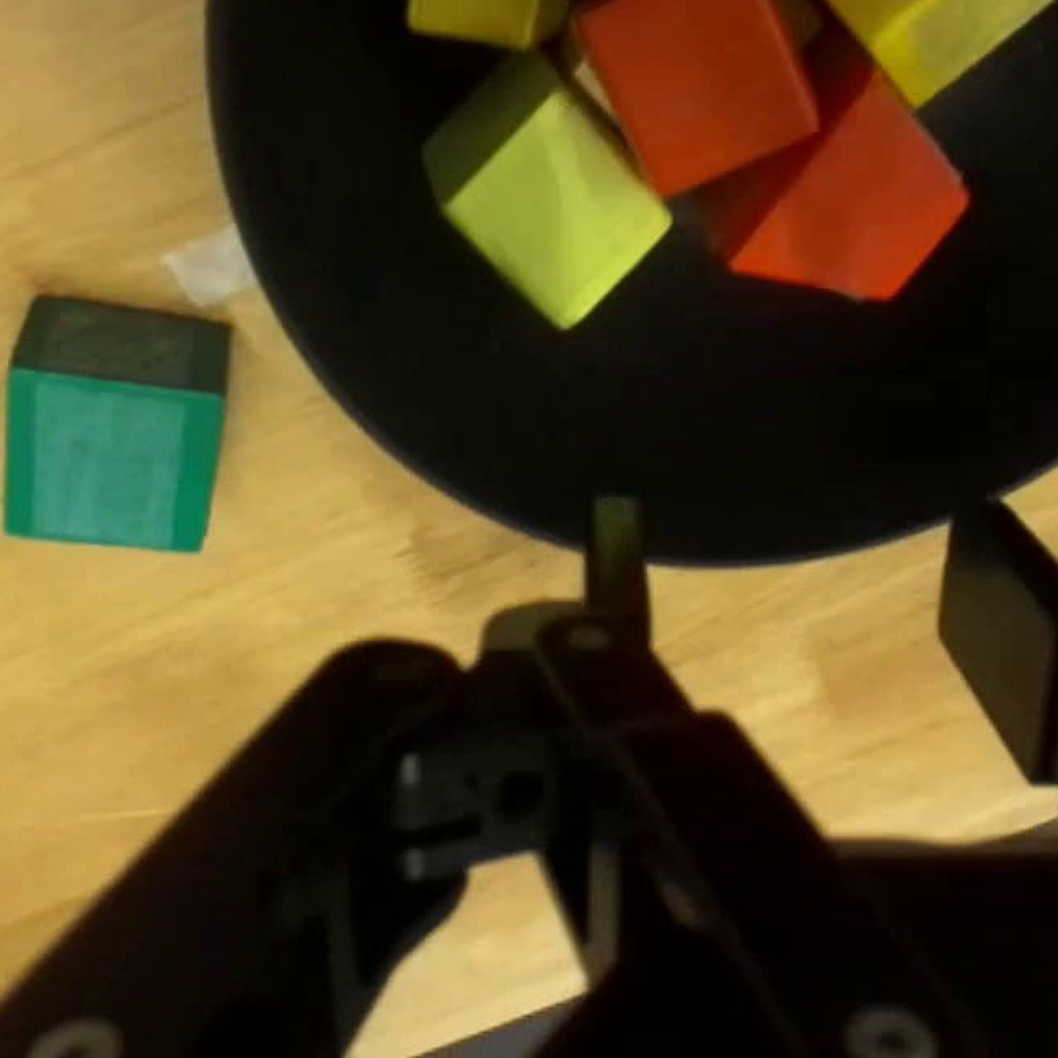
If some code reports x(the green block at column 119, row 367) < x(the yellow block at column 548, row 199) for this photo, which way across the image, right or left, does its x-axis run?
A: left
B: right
B

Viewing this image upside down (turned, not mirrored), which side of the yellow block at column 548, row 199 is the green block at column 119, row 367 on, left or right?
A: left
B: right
B

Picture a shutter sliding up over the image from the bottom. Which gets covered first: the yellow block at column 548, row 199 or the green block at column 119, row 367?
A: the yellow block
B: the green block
B

